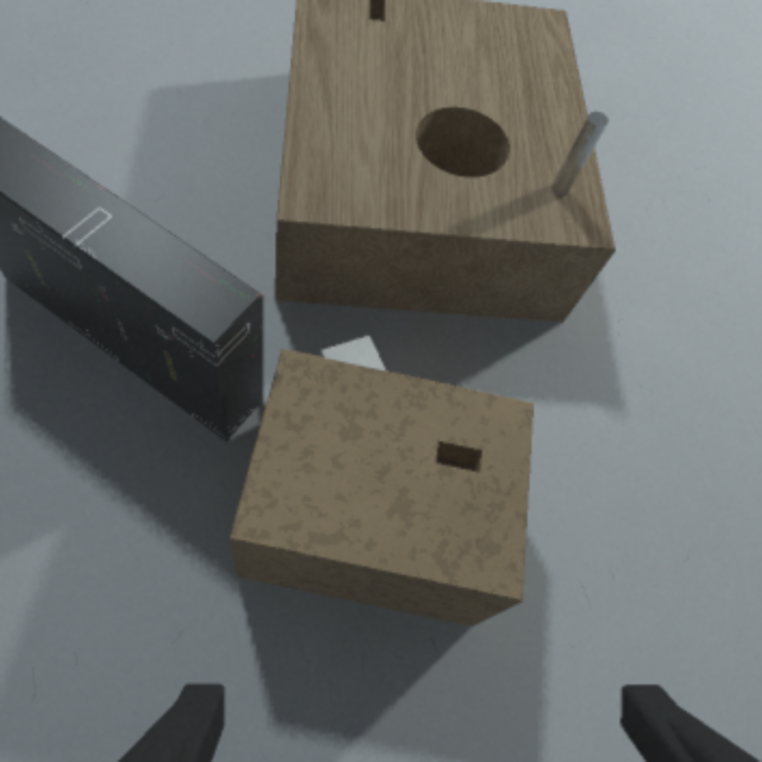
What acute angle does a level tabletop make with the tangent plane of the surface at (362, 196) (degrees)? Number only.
0
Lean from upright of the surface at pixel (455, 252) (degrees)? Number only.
0
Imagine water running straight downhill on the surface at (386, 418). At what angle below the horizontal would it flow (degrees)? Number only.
0
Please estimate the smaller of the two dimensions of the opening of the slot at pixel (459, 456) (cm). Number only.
0.8
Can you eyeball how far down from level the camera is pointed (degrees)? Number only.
62
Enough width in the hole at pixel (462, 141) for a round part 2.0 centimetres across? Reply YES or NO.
YES
